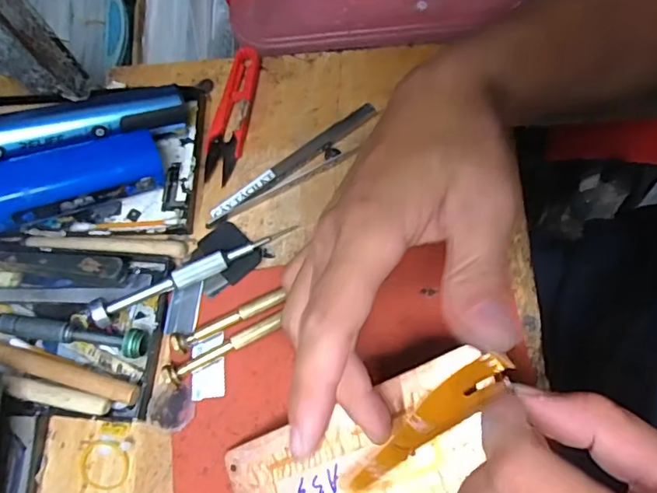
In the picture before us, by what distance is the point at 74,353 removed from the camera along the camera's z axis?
1.062 ft

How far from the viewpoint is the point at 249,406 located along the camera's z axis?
0.302 metres

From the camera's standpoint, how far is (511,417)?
18.8cm

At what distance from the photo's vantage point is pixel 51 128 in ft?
1.049

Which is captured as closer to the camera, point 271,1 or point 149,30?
point 271,1

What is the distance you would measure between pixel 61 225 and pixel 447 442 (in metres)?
0.269

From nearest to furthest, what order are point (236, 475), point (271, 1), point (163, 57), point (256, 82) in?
1. point (236, 475)
2. point (256, 82)
3. point (271, 1)
4. point (163, 57)

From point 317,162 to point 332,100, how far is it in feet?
0.157

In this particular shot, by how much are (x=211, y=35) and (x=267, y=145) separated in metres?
0.204

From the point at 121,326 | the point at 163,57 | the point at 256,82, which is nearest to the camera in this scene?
the point at 121,326

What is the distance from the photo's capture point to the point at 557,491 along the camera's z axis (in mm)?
160

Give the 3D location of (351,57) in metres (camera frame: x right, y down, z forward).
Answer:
(0.016, -0.131, 0.372)

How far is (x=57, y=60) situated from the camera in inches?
13.94

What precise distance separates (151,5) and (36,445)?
398 millimetres

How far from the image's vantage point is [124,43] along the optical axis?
510mm

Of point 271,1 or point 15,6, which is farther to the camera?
point 271,1

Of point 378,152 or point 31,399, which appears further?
point 31,399

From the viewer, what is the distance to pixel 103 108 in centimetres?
33.5

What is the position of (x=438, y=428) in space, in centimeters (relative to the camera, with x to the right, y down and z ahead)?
(4.8, 7.9, 23.4)

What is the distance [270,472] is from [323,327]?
13.2 centimetres

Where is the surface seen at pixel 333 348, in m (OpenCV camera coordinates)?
(0.002, 0.036, 0.186)

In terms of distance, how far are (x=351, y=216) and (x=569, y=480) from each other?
114mm

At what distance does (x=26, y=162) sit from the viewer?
0.309m
